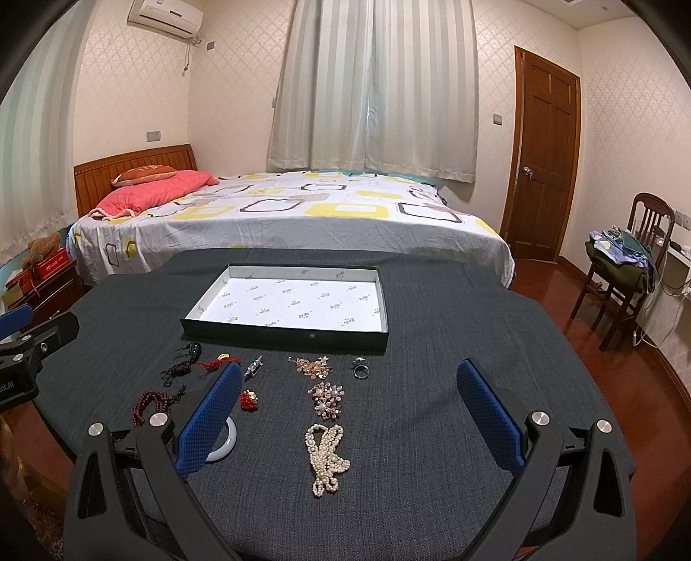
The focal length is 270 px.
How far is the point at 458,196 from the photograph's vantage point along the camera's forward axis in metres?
1.99

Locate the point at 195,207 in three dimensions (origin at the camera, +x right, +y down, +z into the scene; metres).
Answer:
(-0.679, -0.362, 0.989)

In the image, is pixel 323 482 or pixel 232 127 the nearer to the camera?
pixel 323 482

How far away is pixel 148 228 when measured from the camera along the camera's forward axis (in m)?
0.79

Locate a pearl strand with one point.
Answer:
(326, 457)

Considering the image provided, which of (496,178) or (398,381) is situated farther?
(496,178)

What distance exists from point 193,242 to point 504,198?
7.646 feet

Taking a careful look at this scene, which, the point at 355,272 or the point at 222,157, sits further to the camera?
the point at 222,157

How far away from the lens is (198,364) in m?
0.33

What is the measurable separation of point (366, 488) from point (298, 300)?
349mm

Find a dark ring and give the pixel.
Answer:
(360, 368)

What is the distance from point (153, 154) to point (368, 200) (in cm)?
185.0

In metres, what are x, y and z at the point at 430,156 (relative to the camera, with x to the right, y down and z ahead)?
(0.619, -1.013, 1.772)

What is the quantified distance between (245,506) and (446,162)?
2.21 metres

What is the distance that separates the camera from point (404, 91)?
1552 mm

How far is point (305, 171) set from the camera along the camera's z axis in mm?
1972

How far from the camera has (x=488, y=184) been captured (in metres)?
1.91

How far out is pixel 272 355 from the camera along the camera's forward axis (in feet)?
1.18

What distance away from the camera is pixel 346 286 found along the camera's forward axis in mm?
535
